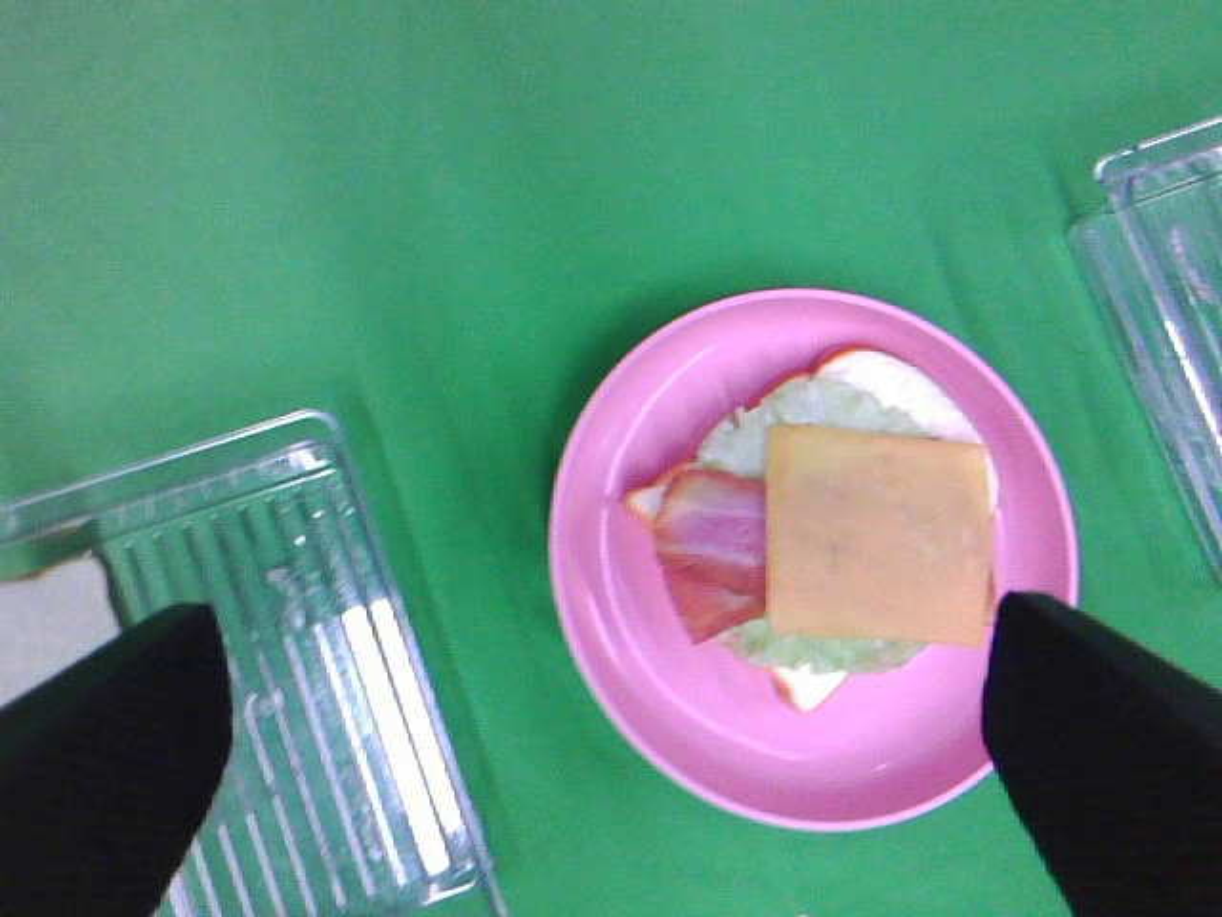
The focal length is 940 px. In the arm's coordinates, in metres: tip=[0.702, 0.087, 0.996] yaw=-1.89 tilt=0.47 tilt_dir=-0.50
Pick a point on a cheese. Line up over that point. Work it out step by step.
Cheese: at (881, 516)
Where the gripper would land: (530, 556)
Offset right in the image ≈ 0.134 m
Offset up in the image ≈ 0.019 m
Image right, in the arm's axes = (cos(yaw), sin(yaw)) = (cos(-1.89), sin(-1.89)) = (-0.314, -0.949)
Image up, in the arm's axes = (-sin(yaw), cos(yaw)) = (0.949, -0.314)
Move = offset right × image right + offset up × image up = 0.134 × (-0.314, -0.949) + 0.019 × (0.949, -0.314) = (-0.024, -0.133) m
New position = tip + move = (0.702, 0.087) + (-0.024, -0.133) = (0.678, -0.046) m
Length of the move = √((-0.024)² + (-0.133)²) = 0.135 m
Lined up before moving (within 0.02 m)? 0.135 ≥ 0.02, so no
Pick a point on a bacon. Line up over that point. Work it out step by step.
Bacon: at (711, 543)
Where the gripper would land: (530, 556)
Offset right in the image ≈ 0.067 m
Offset up in the image ≈ 0.007 m
Image right, in the arm's axes = (cos(yaw), sin(yaw)) = (cos(-1.89), sin(-1.89)) = (-0.314, -0.949)
Image up, in the arm's axes = (-sin(yaw), cos(yaw)) = (0.949, -0.314)
Move = offset right × image right + offset up × image up = 0.067 × (-0.314, -0.949) + 0.007 × (0.949, -0.314) = (-0.014, -0.066) m
New position = tip + move = (0.702, 0.087) + (-0.014, -0.066) = (0.688, 0.021) m
Length of the move = √((-0.014)² + (-0.066)²) = 0.067 m
Lined up before moving (within 0.02 m)? 0.067 ≥ 0.02, so no
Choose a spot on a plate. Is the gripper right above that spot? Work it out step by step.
Plate: at (892, 746)
Where the gripper would land: (530, 556)
Offset right in the image ≈ 0.147 m
Offset up in the image ≈ -0.072 m
Image right, in the arm's axes = (cos(yaw), sin(yaw)) = (cos(-1.89), sin(-1.89)) = (-0.314, -0.949)
Image up, in the arm's axes = (-sin(yaw), cos(yaw)) = (0.949, -0.314)
Move = offset right × image right + offset up × image up = 0.147 × (-0.314, -0.949) + (-0.072) × (0.949, -0.314) = (-0.114, -0.117) m
New position = tip + move = (0.702, 0.087) + (-0.114, -0.117) = (0.588, -0.030) m
Length of the move = √((-0.114)² + (-0.117)²) = 0.163 m
Lined up (within 0.02 m)? 0.163 ≥ 0.02, so no
